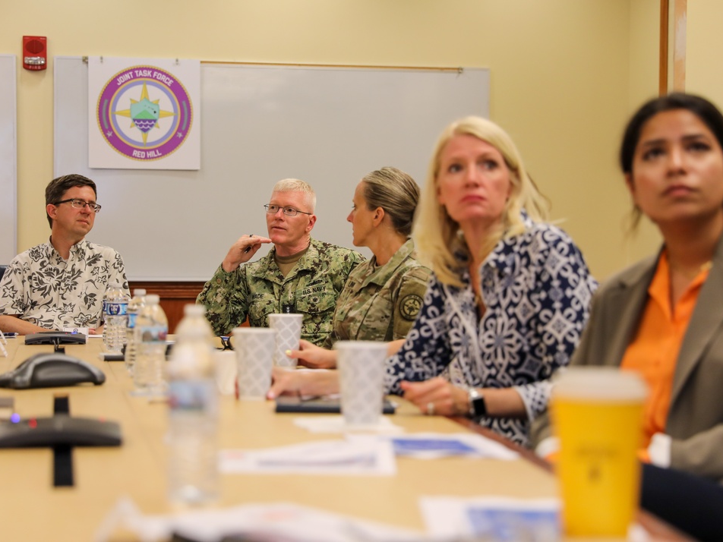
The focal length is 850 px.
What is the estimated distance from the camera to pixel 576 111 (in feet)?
18.0

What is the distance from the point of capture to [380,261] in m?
2.95

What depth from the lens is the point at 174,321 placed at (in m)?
5.04

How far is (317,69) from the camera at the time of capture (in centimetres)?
524

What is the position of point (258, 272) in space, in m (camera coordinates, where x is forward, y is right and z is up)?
(3.77, -0.46, -0.01)

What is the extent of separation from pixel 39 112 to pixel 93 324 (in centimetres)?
167

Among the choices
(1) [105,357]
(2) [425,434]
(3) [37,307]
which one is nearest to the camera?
(2) [425,434]

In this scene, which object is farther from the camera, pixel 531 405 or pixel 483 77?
pixel 483 77

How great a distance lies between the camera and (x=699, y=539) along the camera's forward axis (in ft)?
3.57

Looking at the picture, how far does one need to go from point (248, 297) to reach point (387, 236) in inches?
41.7

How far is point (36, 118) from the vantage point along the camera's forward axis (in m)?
5.04

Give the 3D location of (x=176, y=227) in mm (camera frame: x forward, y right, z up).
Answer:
(5150, -1126, 266)

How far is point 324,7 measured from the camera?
207 inches

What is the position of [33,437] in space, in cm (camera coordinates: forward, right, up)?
(122, -48, -24)

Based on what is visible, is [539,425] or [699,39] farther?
[699,39]

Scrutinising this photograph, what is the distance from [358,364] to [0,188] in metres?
4.19

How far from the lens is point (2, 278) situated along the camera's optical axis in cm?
396

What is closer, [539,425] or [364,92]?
[539,425]

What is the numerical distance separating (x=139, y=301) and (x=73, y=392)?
1.99ft

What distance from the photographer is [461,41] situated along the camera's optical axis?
5368 mm

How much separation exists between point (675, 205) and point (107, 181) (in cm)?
414

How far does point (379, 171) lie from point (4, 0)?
3.14 meters

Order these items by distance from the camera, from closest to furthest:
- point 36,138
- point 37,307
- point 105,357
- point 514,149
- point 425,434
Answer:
1. point 425,434
2. point 514,149
3. point 105,357
4. point 37,307
5. point 36,138
